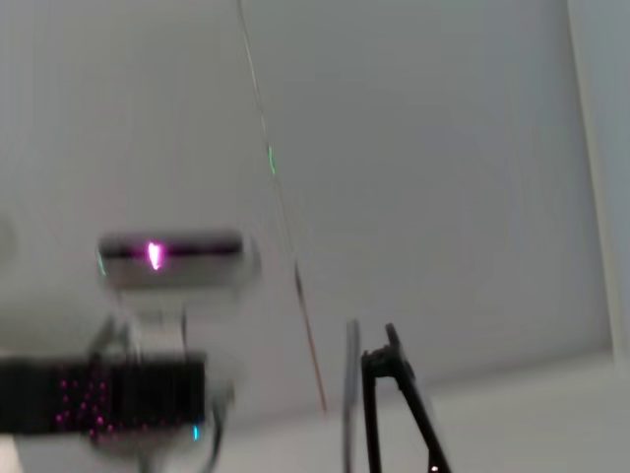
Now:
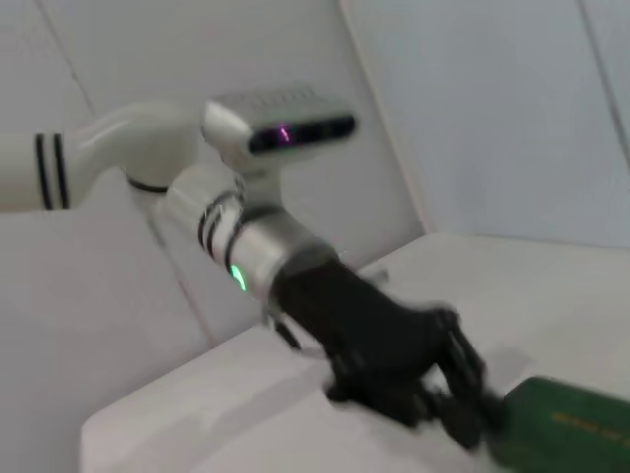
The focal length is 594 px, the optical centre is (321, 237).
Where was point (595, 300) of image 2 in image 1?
out of view
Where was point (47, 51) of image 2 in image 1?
[241, 114]
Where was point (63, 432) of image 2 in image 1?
out of view
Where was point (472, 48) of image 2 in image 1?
out of view
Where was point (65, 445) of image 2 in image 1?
out of view
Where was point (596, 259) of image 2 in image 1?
out of view
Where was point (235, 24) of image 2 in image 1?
[443, 114]
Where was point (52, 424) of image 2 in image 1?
out of view
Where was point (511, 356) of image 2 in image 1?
out of view
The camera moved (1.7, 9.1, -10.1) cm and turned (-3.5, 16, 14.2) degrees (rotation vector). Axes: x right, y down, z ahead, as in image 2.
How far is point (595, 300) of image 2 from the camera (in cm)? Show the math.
Match in image 1: out of view, so can't triangulate
Depth by eye ≈ 58.7 cm
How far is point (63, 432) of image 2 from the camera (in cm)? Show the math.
Match in image 1: out of view, so can't triangulate
Depth by eye ≈ 78.5 cm
